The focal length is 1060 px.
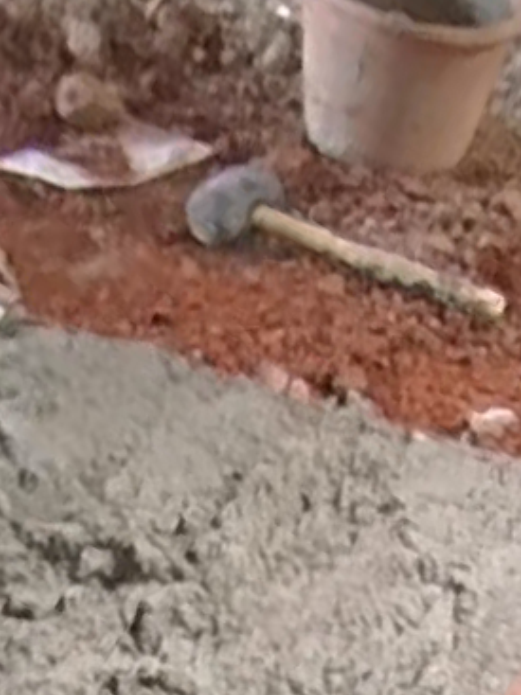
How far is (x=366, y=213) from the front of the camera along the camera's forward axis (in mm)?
1102

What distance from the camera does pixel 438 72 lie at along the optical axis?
1125 mm

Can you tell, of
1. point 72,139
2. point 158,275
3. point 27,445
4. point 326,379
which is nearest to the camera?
point 27,445

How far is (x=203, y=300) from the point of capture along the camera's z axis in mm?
965

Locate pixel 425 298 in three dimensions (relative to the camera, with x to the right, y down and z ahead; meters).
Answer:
(0.148, -0.044, 0.953)

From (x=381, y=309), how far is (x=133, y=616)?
40.2 cm

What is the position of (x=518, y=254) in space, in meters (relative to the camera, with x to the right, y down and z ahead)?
(0.252, -0.091, 1.036)

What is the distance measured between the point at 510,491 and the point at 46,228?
53.1cm

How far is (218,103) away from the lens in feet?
4.427

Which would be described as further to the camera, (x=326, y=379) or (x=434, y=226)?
(x=434, y=226)

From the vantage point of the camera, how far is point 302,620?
0.649 metres

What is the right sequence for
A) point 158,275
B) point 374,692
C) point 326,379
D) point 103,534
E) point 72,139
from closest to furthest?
1. point 374,692
2. point 103,534
3. point 326,379
4. point 158,275
5. point 72,139

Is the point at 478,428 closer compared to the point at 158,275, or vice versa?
the point at 478,428

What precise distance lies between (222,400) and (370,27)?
1.552 ft

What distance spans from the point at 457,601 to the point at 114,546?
0.732 feet

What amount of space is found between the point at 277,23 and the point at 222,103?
25.5 centimetres

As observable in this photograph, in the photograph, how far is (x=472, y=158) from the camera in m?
1.266

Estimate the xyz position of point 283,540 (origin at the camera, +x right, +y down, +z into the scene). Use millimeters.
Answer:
(15, 130, 706)

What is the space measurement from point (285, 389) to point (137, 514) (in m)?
0.199

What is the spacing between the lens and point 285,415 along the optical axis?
0.806 metres

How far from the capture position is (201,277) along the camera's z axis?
3.290ft

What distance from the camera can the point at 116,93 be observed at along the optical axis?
1260 mm
